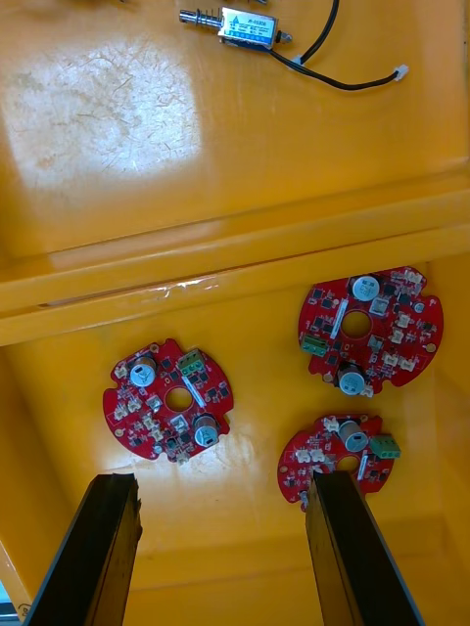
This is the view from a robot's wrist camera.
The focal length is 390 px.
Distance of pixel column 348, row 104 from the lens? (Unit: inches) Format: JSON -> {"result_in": 8.8}
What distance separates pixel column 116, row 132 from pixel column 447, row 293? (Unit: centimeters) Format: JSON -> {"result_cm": 22.7}
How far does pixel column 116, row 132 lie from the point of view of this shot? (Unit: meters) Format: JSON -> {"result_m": 0.232}
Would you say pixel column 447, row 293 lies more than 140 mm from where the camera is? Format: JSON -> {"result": true}
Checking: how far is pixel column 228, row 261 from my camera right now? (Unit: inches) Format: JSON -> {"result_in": 7.4}
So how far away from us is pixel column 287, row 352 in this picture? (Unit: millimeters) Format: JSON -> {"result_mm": 271}
